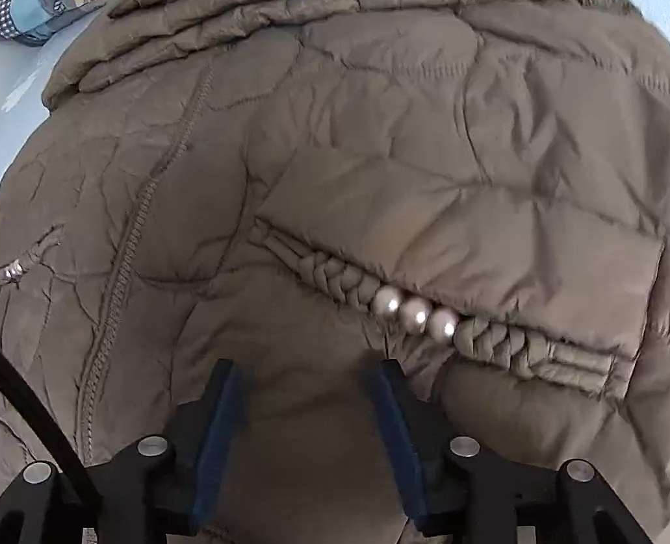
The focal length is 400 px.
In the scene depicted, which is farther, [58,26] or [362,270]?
[58,26]

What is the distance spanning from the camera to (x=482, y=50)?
151 millimetres

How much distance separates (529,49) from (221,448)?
0.189 metres

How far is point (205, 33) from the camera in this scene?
0.749 feet

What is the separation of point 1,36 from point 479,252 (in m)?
1.138

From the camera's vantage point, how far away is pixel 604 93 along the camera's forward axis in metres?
0.115

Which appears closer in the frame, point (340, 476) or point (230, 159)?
point (340, 476)

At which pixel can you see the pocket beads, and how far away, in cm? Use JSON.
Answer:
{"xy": [412, 315], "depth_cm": 12.0}

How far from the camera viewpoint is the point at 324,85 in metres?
0.174

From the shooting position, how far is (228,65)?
0.723 ft

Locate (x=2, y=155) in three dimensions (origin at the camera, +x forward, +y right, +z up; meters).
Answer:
(0.432, -0.497, 0.175)

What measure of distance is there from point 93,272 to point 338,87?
0.505 feet

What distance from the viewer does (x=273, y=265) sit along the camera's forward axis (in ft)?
0.477

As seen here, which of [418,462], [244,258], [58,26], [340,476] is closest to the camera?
[418,462]

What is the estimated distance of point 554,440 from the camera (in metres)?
0.093

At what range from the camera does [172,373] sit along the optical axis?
0.469 feet

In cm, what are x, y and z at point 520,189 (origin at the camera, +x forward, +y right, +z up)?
(12.0, 6.1, 2.7)

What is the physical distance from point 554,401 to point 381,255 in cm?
6.9
